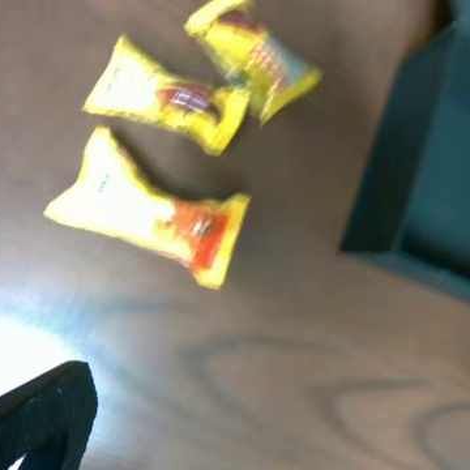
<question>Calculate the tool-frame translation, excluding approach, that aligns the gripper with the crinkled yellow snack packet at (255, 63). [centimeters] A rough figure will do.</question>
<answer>Left by 2 centimeters, then up by 5 centimeters.</answer>
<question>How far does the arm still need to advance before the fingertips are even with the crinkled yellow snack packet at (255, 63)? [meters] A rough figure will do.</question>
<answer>0.25 meters.</answer>
